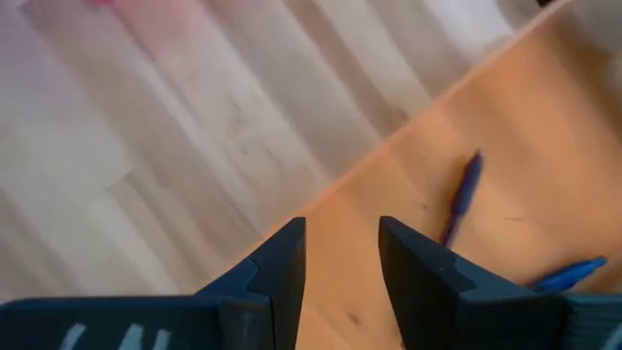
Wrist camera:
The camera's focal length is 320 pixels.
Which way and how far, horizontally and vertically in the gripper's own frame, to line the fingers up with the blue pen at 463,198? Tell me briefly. It's 8.5 centimeters to the right and 3.0 centimeters down.
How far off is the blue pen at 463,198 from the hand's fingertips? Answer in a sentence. The Euclidean distance from the gripper fingertips to the blue pen at 463,198 is 12.8 centimeters.
